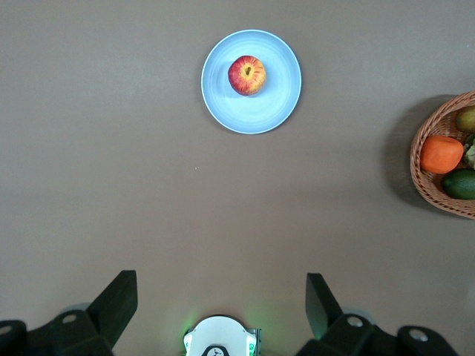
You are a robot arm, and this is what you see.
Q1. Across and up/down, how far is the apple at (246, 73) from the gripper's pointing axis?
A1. Move 2.2 centimetres to the right and 22.7 centimetres up.

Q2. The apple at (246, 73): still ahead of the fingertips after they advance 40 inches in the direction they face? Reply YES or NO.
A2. NO

